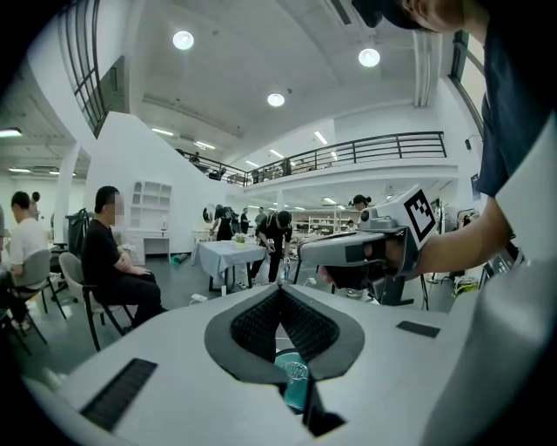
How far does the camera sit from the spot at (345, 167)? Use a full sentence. The spot at (345, 167) sits 388 centimetres from the camera.
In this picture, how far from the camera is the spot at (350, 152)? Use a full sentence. By my estimate, the spot at (350, 152) is 408 centimetres from the camera.
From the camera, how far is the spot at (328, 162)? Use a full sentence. The camera's distance to the spot at (328, 162) comes out to 438 centimetres.
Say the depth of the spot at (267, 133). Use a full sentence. The spot at (267, 133) has a depth from the camera of 637 centimetres.
